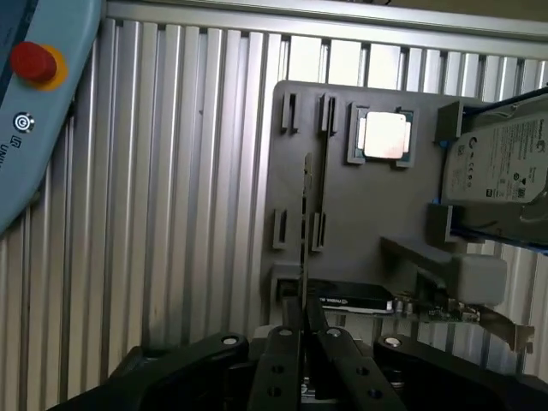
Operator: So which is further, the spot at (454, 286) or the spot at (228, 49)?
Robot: The spot at (228, 49)
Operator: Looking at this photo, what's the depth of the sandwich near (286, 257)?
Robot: Sandwich not found
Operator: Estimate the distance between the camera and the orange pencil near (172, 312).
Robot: Not visible
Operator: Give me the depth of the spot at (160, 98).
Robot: 328 mm
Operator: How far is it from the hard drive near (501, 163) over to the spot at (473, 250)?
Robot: 128 mm
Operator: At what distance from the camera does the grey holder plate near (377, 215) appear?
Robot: 334 mm
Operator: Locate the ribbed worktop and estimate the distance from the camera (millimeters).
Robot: (172, 223), 332 mm
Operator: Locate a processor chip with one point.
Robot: (383, 136)
